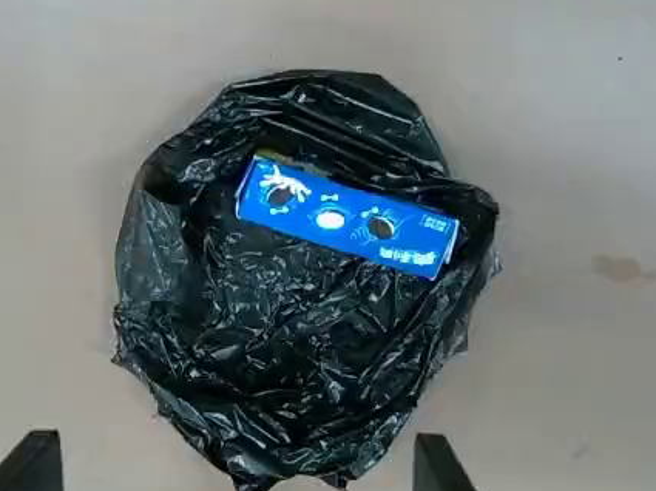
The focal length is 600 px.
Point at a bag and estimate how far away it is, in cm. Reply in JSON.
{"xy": [287, 346], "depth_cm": 57.7}
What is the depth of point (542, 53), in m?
0.506
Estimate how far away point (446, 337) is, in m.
0.527
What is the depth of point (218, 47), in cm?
50.1
